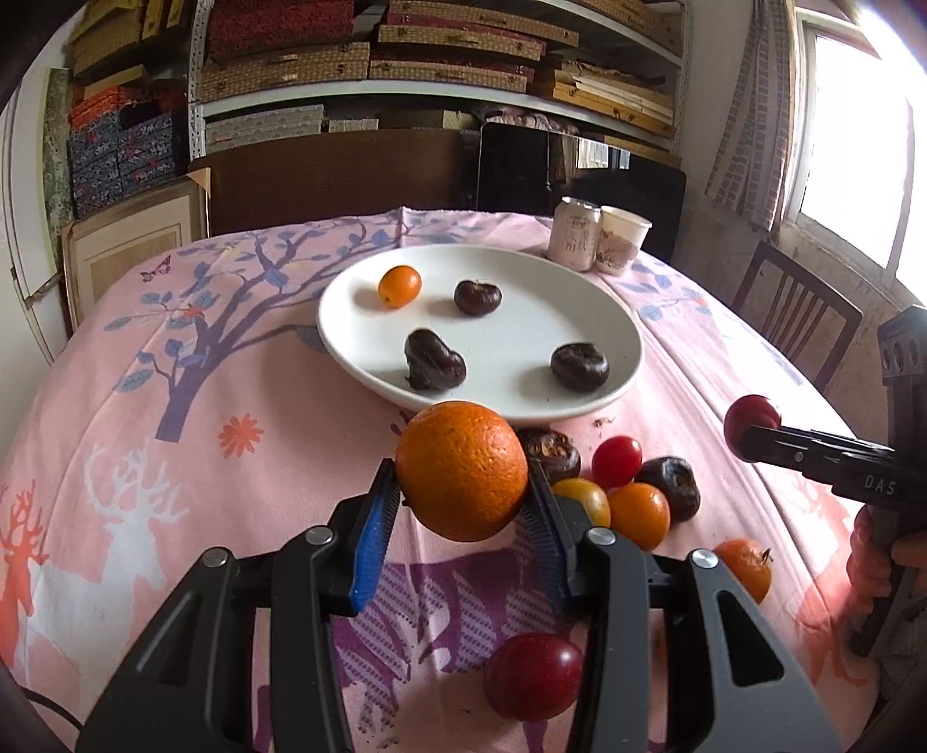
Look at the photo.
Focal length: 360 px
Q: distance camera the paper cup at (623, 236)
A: about 40 centimetres
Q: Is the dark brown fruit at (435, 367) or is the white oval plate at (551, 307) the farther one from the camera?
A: the white oval plate
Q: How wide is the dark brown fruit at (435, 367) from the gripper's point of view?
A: about 3 centimetres
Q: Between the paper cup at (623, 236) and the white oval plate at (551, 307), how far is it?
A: about 18 centimetres
